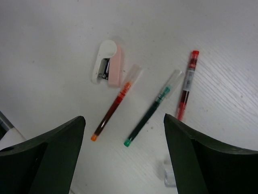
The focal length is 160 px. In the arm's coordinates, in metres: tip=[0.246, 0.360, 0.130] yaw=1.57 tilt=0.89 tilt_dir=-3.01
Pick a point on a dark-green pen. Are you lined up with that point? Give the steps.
Dark-green pen: at (151, 109)
Going straight down, the gripper lands at: (137, 110)
Offset right in the picture ≈ 0.022 m
Offset up in the picture ≈ 0.001 m
Picture right, in the arm's axes = (cos(yaw), sin(yaw)) = (cos(1.57), sin(1.57)) = (0.001, 1.000)
Picture up, in the arm's axes = (-sin(yaw), cos(yaw)) = (-1.000, 0.001)
Move = offset right · picture right + offset up · picture up = 0.022 · (0.001, 1.000) + 0.001 · (-1.000, 0.001) = (-0.001, 0.022) m
Target = tip + move = (0.246, 0.360) + (-0.001, 0.022) = (0.245, 0.382) m
Distance to move = √((-0.001)² + 0.022²) = 0.022 m
Lined up (within 0.02 m)? 0.022 ≥ 0.02, so no
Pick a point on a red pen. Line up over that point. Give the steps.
Red pen: at (115, 105)
Going straight down, the gripper lands at: (137, 110)
Offset right in the picture ≈ -0.034 m
Offset up in the picture ≈ 0.008 m
Picture right, in the arm's axes = (cos(yaw), sin(yaw)) = (cos(1.57), sin(1.57)) = (0.001, 1.000)
Picture up, in the arm's axes = (-sin(yaw), cos(yaw)) = (-1.000, 0.001)
Move = offset right · picture right + offset up · picture up = -0.034 · (0.001, 1.000) + 0.008 · (-1.000, 0.001) = (-0.008, -0.034) m
Target = tip + move = (0.246, 0.360) + (-0.008, -0.034) = (0.238, 0.326) m
Distance to move = √((-0.008)² + (-0.034)²) = 0.035 m
Already lined up (within 0.02 m)? 0.035 ≥ 0.02, so no
